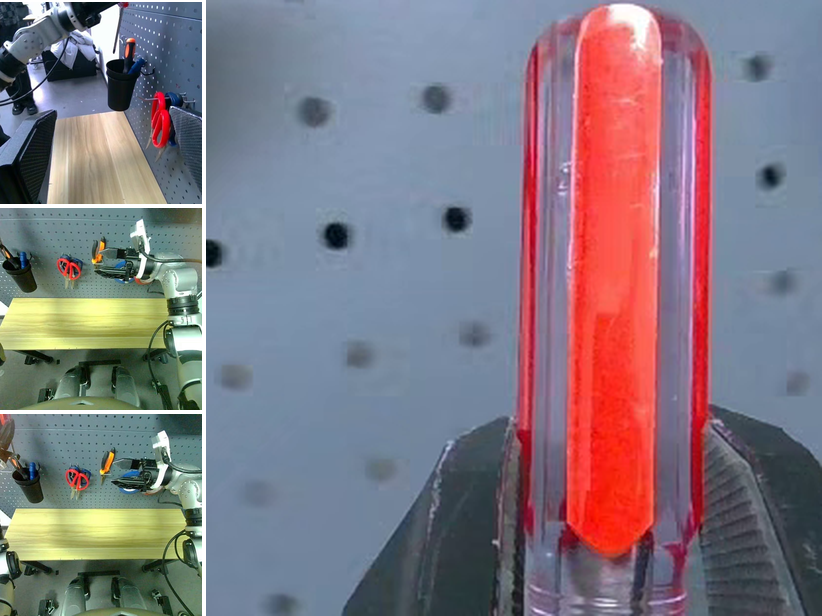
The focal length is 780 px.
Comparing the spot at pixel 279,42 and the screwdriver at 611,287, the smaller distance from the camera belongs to the screwdriver at 611,287.
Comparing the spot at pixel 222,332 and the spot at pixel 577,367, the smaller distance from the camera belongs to the spot at pixel 577,367.
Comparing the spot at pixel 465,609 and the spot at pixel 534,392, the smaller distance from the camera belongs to the spot at pixel 465,609.
